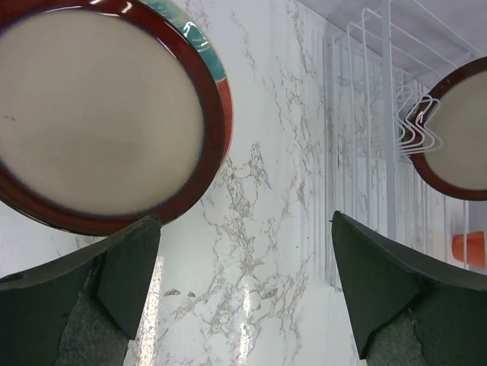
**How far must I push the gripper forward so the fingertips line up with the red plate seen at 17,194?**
3.9 cm.

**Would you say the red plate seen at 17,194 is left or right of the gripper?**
Left, that's it.

